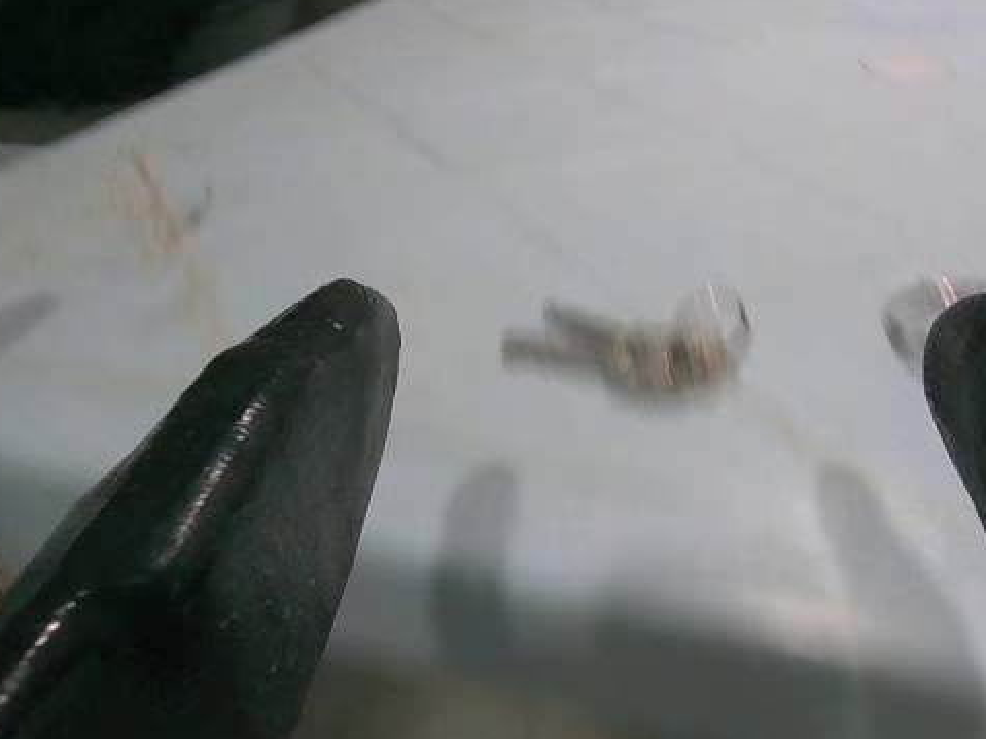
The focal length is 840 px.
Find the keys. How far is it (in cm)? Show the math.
Location: (639, 346)
Opposite edges: (505, 362), (749, 339)
Size in the image = √((749 − 505)² + (362 − 339)²) = 245 px
Physical size ≈ 7.2 cm
Depth = focal length × physical size ÷ size in the image = 840 × 7.2 ÷ 245 = 24.7 cm
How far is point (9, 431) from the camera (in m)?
0.22
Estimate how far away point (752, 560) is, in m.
0.18
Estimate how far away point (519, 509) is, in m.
0.19
